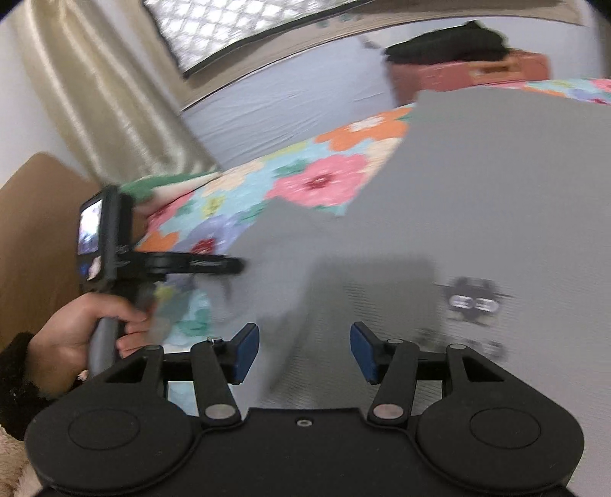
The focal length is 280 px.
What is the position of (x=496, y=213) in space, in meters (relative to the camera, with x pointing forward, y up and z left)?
(0.200, 0.046, -0.168)

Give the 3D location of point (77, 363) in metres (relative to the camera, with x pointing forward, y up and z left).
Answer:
(0.192, -0.092, 0.215)

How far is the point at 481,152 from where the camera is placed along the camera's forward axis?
0.267 m

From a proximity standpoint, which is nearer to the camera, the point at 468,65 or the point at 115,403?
the point at 115,403

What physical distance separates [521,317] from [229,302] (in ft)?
0.852

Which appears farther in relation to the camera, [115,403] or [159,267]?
[159,267]

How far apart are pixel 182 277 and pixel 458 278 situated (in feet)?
1.094

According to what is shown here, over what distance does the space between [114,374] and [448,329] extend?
0.178m

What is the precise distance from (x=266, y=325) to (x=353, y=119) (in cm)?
80.0

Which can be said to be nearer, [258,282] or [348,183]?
[258,282]

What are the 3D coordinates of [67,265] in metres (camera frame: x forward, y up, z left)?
(0.435, 0.002, 0.494)

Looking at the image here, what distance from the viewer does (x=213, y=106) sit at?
0.792 metres

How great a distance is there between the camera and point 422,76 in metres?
0.454

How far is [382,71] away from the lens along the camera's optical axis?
688 millimetres

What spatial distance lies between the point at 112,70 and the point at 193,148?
0.411 meters

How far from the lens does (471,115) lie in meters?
0.332

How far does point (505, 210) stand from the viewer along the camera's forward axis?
0.649 ft

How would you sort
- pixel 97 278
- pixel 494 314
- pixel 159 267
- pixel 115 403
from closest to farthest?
pixel 115 403 → pixel 494 314 → pixel 97 278 → pixel 159 267

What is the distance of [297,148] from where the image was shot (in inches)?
20.08

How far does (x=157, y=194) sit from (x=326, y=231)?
46.8 centimetres

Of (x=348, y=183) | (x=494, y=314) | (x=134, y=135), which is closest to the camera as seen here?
(x=494, y=314)

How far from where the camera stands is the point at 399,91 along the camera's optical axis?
0.630 m

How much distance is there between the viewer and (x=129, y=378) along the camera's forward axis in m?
0.073
